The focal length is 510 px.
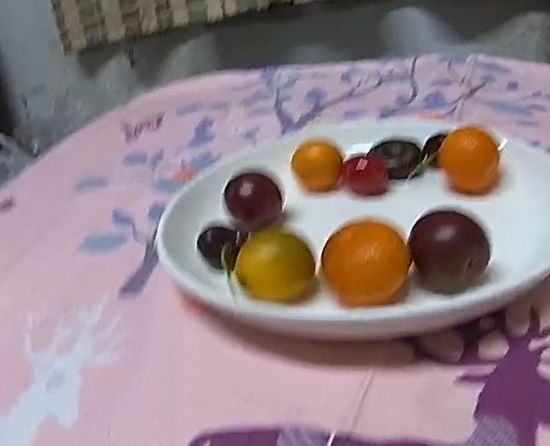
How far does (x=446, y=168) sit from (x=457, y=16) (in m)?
0.817

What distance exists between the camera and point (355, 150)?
409 millimetres

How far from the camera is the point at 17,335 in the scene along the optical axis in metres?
0.302

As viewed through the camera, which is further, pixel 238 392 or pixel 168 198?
pixel 168 198

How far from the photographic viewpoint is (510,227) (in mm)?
289

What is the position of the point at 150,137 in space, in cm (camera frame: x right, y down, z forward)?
(-14.4, -10.5, 58.7)

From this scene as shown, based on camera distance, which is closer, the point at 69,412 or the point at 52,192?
the point at 69,412

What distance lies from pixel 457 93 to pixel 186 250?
1.187 feet

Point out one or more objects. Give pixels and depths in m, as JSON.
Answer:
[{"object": "white plate", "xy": [547, 214], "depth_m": 0.278}]

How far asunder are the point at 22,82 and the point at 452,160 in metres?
1.608

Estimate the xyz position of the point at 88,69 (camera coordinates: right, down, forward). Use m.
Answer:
(-0.543, -0.478, 1.409)

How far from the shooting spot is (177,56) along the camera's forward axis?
128.1cm

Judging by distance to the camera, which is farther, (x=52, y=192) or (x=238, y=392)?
(x=52, y=192)

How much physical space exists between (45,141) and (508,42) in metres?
1.259

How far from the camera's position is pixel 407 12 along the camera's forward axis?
1019mm

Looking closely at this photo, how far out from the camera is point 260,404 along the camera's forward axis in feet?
0.692

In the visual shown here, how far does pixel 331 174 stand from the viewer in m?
0.361

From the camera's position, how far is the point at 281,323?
21.5cm
